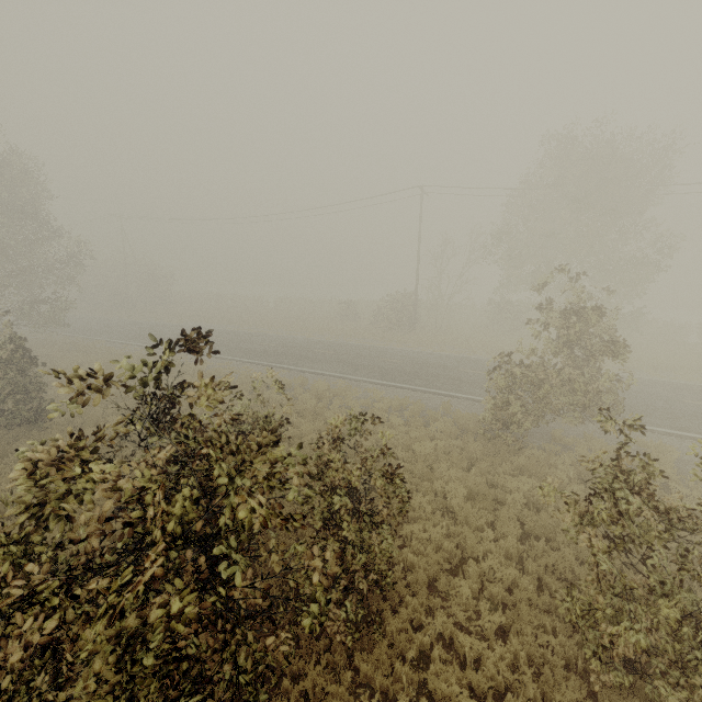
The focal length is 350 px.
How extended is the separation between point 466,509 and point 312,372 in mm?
13084

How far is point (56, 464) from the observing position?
3896 millimetres

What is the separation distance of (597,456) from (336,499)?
3.91 metres

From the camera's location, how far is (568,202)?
2273 cm

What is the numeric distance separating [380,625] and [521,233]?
2599 centimetres

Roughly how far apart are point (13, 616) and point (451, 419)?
1304cm

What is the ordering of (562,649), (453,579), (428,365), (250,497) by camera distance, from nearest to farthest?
(250,497) → (562,649) → (453,579) → (428,365)

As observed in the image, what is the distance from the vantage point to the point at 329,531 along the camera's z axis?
279 inches

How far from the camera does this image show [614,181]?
2064cm

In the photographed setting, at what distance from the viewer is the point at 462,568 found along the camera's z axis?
8031 millimetres

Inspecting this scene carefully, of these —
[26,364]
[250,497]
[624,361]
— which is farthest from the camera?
[26,364]

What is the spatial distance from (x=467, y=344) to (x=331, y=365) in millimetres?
11303

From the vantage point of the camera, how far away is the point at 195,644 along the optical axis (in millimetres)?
3848

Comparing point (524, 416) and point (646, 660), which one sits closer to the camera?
point (646, 660)

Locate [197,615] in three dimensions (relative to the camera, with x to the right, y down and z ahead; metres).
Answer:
(-1.34, 2.33, 3.08)

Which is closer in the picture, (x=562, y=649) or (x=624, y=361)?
(x=562, y=649)

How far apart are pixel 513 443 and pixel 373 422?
8.85 m

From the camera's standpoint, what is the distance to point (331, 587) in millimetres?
6594

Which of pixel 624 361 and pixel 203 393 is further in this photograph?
pixel 624 361

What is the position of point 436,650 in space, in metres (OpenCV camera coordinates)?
(1.48, 5.23, 6.12)

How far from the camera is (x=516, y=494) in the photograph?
9688mm

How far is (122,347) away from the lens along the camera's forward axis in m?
27.3

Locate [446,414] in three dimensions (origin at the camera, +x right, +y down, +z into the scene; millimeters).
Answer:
(4223, 2775, 15445)
